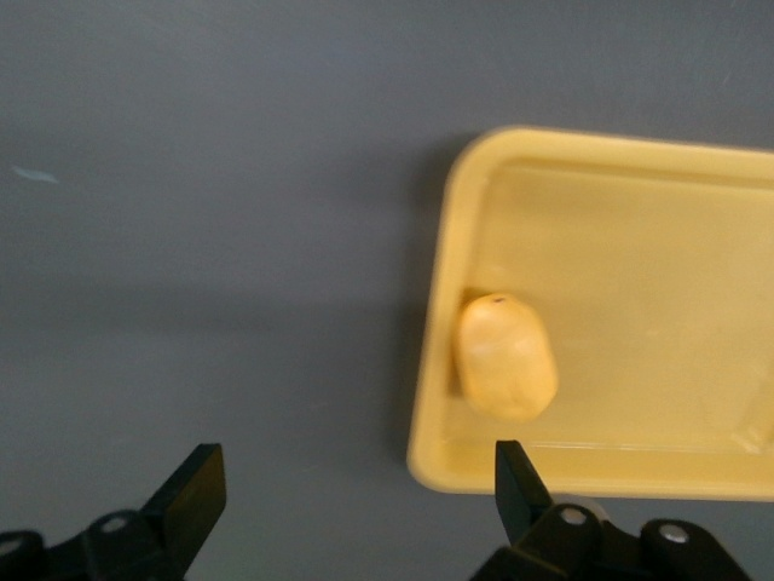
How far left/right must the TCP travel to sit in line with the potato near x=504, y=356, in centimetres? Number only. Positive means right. 7.8
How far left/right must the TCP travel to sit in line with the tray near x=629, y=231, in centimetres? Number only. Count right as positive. 16.2
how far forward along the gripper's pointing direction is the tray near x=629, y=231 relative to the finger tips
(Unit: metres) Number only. 0.141
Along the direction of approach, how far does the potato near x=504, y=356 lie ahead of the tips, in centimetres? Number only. 11.5
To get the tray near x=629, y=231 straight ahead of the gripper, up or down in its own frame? up
